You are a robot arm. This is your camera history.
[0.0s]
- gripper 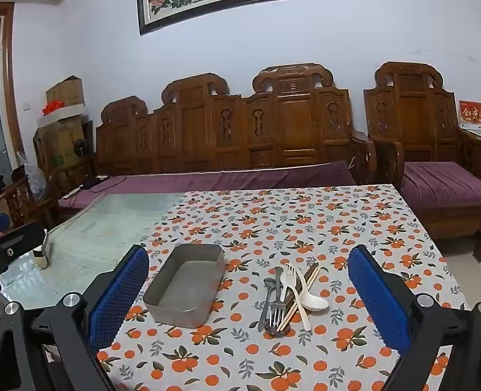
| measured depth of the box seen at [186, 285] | 528 millimetres |
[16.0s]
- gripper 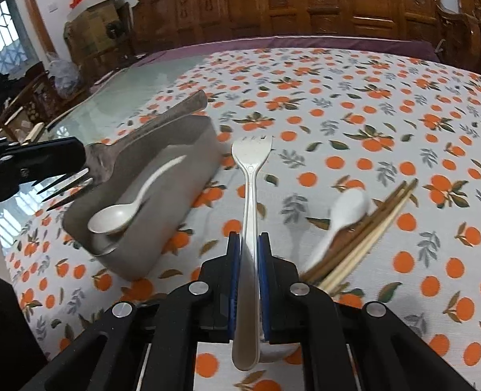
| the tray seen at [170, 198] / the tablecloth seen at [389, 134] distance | 280 millimetres |
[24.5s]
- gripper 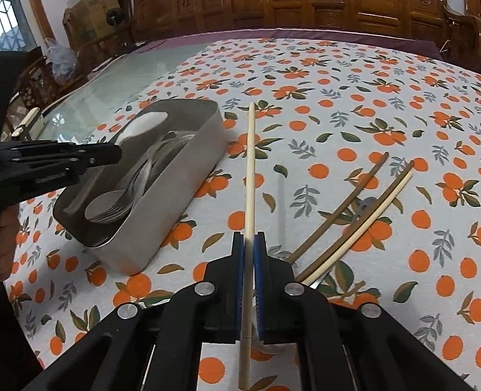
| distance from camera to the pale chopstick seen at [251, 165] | 158 millimetres |
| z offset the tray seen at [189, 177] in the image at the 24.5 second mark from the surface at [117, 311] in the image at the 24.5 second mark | 174 millimetres |
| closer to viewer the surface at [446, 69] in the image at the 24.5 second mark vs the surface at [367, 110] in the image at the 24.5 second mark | the surface at [367, 110] in the image at the 24.5 second mark |
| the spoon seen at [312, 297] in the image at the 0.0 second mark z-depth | 436 millimetres |
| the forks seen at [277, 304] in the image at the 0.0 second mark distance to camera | 426 millimetres |
